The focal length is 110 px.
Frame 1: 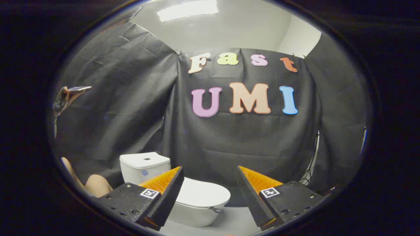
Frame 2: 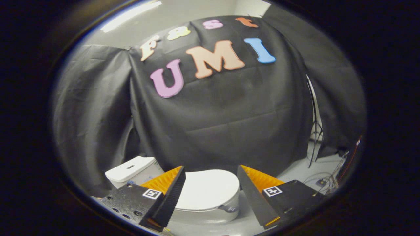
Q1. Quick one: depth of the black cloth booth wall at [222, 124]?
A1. 0.568 m

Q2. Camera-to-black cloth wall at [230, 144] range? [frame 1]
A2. 0.719 m

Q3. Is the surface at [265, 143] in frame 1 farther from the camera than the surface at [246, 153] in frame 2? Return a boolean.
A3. true

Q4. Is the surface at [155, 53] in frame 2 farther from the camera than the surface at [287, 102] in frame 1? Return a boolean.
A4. false

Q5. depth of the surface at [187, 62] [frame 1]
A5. 0.899 m

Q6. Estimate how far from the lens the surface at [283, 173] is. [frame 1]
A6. 0.589 m

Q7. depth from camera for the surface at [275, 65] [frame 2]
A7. 0.486 m

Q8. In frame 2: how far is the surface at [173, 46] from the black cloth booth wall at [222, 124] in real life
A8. 0.726 m

